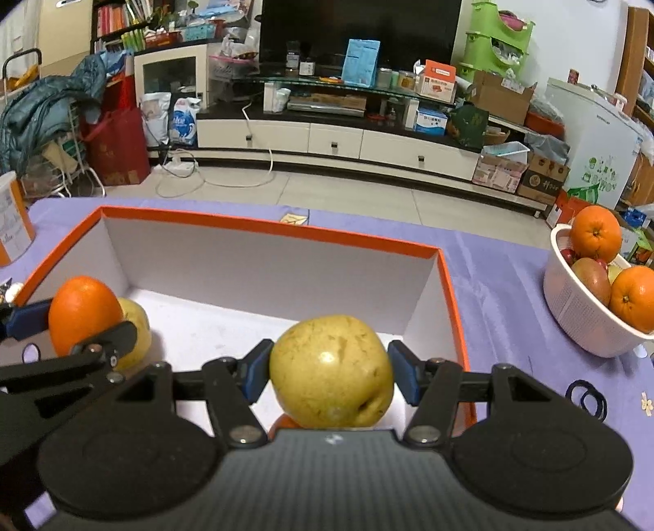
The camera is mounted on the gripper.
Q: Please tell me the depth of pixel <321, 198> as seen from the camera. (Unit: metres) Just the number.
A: 1.283
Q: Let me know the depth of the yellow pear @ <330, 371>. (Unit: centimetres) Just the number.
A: 10.8
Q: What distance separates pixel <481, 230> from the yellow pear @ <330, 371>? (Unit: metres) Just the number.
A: 1.354
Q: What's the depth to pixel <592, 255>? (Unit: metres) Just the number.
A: 0.288
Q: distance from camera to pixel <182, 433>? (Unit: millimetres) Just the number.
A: 50
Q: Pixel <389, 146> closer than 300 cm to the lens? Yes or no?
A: Yes
